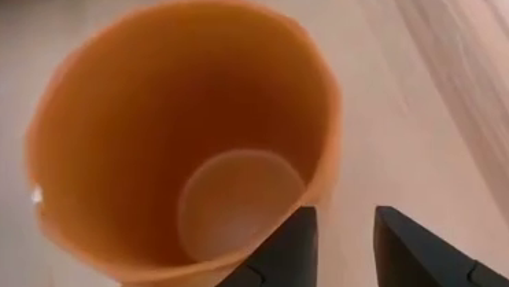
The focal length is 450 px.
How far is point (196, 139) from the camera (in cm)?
18.8
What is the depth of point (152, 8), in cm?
13.7
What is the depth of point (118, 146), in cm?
15.0
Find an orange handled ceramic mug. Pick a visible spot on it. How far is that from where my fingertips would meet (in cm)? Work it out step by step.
Where the fingertips would meet: pixel (352, 223), depth ≈ 10.9 cm
Orange handled ceramic mug: pixel (183, 135), depth ≈ 18.1 cm
Ahead = object depth - fingertip depth = 18.1 - 10.9 = 7.2 cm
Right of the fingertips ≈ -6.2 cm
Down from the fingertips ≈ -2.3 cm
Total distance = sqrt(ahead^2 + right^2 + down^2) = sqrt(7.2^2 + (-6.2)^2 + (-2.3)^2) = 9.8 cm
